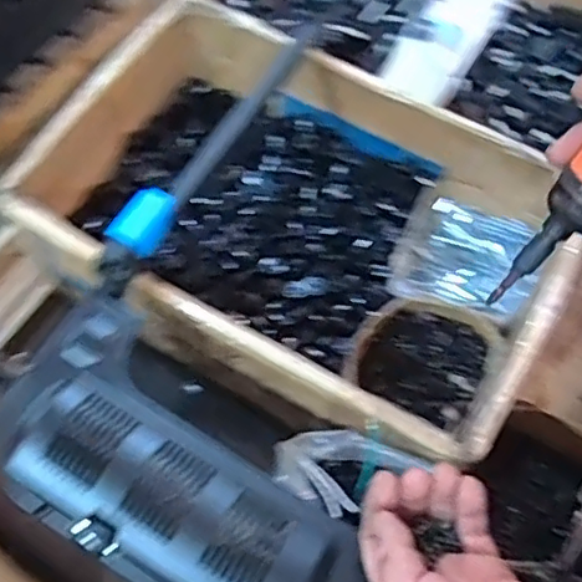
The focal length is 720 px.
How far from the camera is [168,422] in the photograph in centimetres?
54.7

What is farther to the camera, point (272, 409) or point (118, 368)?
point (272, 409)

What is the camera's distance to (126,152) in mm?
845

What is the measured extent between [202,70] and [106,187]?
0.198m

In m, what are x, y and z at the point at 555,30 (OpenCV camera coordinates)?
(0.348, -0.343, 0.975)

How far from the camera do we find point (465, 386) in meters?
0.758

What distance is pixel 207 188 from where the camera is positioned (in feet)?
2.757

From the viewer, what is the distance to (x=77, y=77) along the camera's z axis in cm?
180.5

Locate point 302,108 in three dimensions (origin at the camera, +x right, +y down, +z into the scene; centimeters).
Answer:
(1.3, -22.2, 88.9)

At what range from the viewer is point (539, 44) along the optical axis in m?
0.975

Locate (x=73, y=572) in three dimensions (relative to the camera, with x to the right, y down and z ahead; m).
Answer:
(-0.175, 0.226, 0.567)

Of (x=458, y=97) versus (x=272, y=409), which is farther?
(x=458, y=97)

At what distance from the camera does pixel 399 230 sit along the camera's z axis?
833mm

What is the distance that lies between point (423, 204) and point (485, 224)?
7.7cm

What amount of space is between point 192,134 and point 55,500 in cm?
50.9

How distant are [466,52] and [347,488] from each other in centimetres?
59.0

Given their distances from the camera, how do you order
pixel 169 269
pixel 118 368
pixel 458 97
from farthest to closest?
pixel 458 97 → pixel 169 269 → pixel 118 368

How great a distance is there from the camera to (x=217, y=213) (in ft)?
2.721

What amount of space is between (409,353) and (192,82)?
43.6 centimetres

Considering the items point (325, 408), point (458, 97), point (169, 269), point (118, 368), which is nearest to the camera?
point (118, 368)

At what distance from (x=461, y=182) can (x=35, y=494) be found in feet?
1.851

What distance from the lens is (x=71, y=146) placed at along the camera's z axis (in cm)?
74.6

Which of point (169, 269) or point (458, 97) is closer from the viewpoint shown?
point (169, 269)
